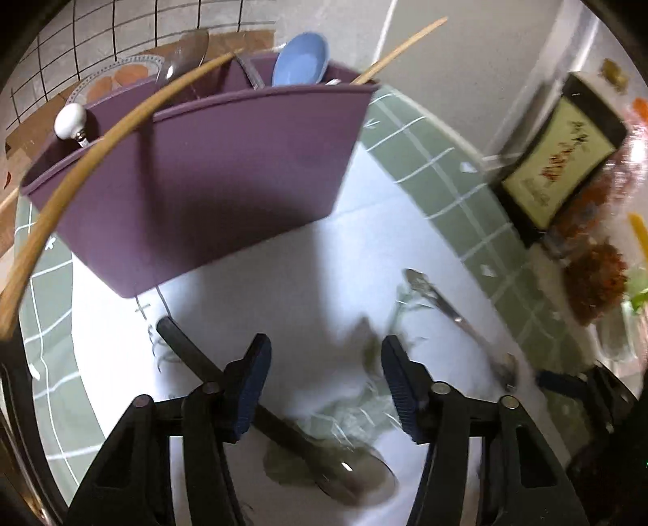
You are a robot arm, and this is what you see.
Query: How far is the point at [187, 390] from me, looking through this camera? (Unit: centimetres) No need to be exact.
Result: 11 cm
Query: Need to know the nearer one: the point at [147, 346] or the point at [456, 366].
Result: the point at [147, 346]
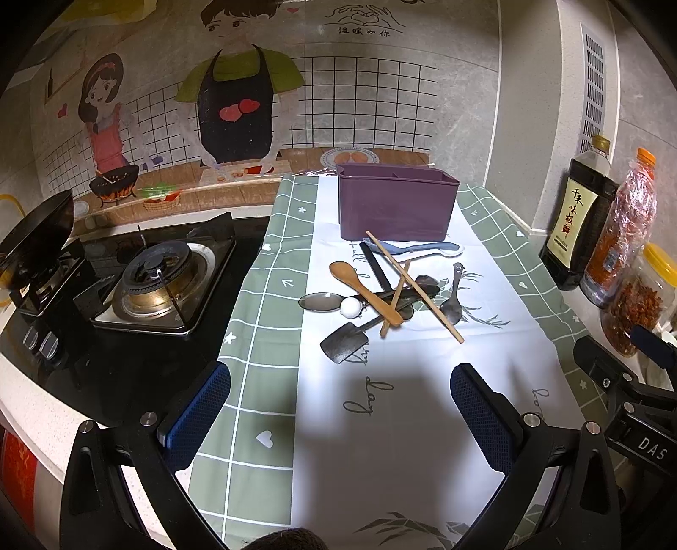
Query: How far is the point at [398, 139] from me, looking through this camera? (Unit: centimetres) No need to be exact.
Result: 46 cm
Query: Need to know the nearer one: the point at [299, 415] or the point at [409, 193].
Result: the point at [299, 415]
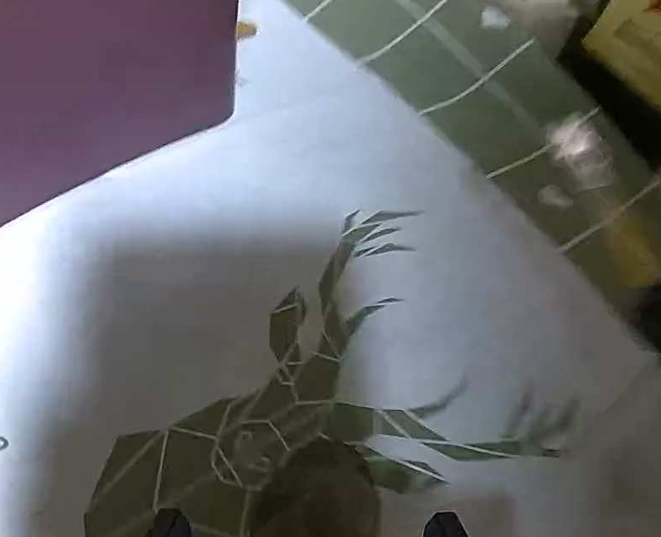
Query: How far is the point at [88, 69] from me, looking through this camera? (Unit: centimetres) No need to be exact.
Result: 16 cm
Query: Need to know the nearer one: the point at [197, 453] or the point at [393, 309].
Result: the point at [197, 453]
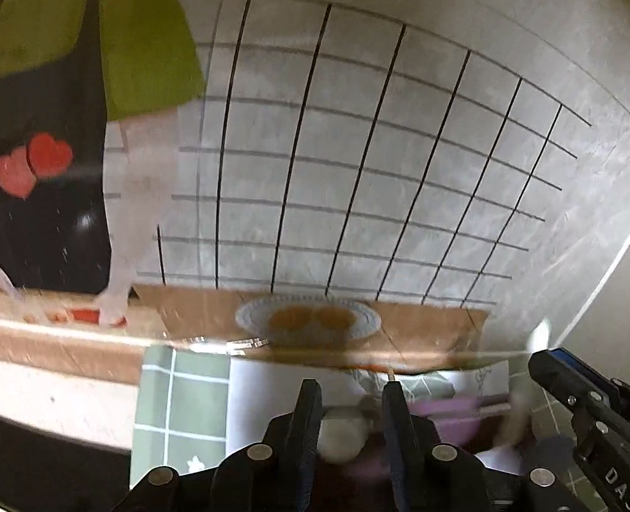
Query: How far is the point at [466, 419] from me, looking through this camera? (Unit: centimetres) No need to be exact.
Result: 18 cm
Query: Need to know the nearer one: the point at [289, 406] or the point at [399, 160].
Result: the point at [399, 160]
